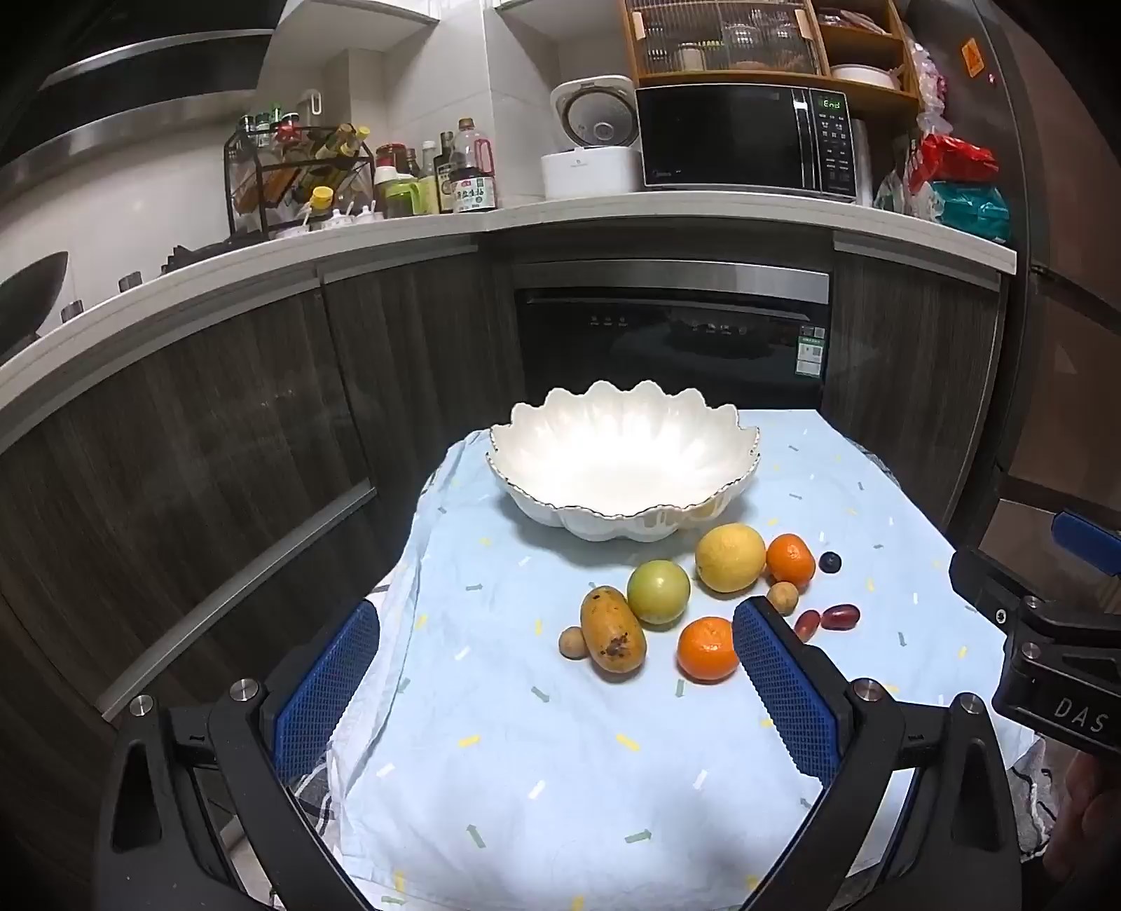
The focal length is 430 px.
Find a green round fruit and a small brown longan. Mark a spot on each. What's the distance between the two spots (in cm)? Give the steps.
Green round fruit: pixel (657, 591), depth ≈ 28.7 cm
Small brown longan: pixel (573, 642), depth ≈ 28.0 cm
Offset across the image ≈ 6.8 cm
Depth offset = 28.7 − 28.0 = 0.7 cm
Distance = √(offset across the image² + depth offset²) = √(6.8² + 0.7²) = 6.8 cm
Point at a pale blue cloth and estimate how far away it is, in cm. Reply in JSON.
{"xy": [806, 477], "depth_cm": 44.2}
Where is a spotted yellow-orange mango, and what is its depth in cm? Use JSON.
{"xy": [611, 633], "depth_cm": 25.5}
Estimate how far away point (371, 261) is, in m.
0.54
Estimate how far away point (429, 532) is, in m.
0.41
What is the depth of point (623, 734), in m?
0.23
